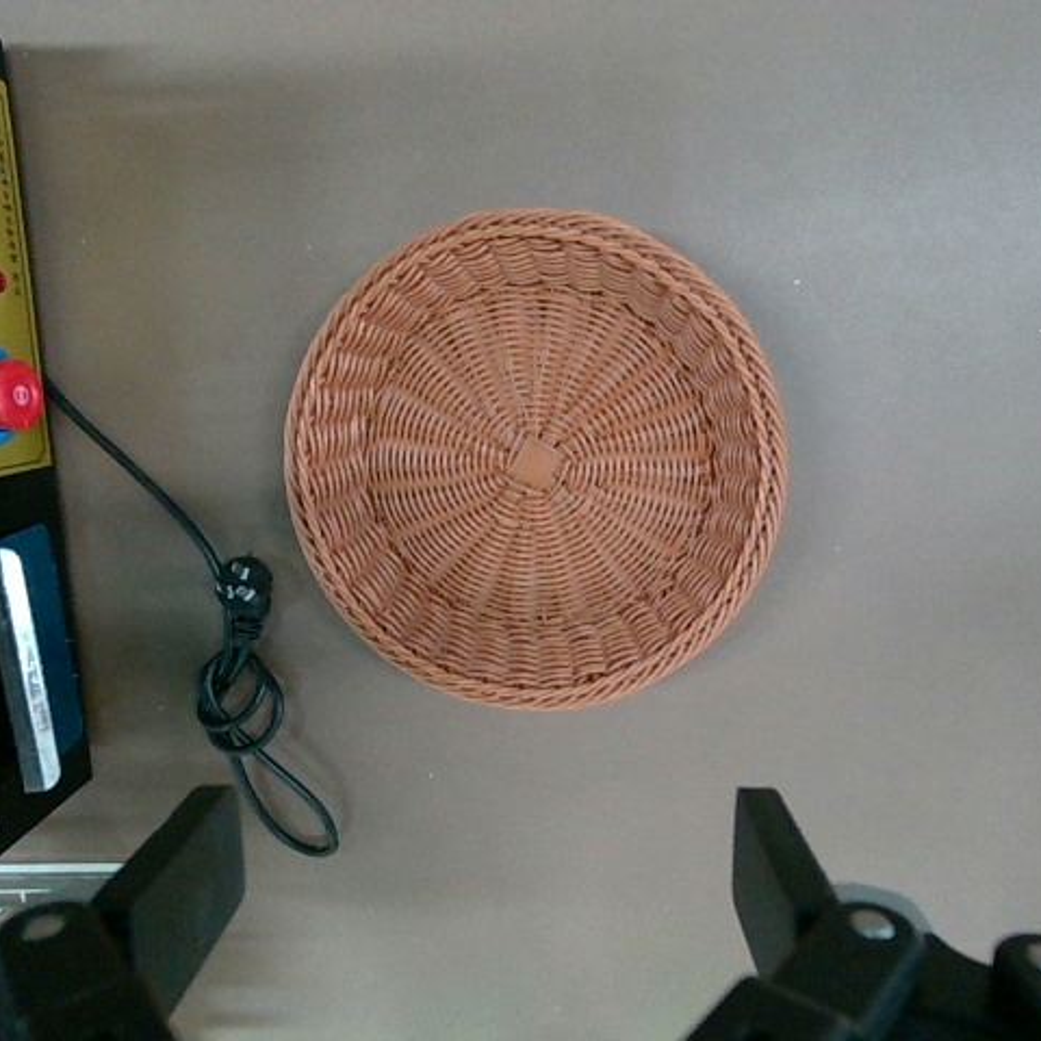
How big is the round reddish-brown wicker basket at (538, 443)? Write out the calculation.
Actual span: about 28.9 cm
Edge pixels: (287, 459), (786, 459)
Span in the image = 786 - 287 = 499 px
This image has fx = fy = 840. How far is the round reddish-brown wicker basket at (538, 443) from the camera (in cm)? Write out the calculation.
Distance from the camera = focal length * actual span / span in the image = 840 * 28.9 / 499 = 48.6 cm
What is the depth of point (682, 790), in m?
0.589
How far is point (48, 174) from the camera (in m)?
0.520
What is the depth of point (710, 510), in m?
0.525
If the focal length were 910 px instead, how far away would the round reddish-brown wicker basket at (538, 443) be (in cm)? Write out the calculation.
Distance from the camera = focal length * actual span / span in the image = 910 * 28.9 / 499 = 52.7 cm
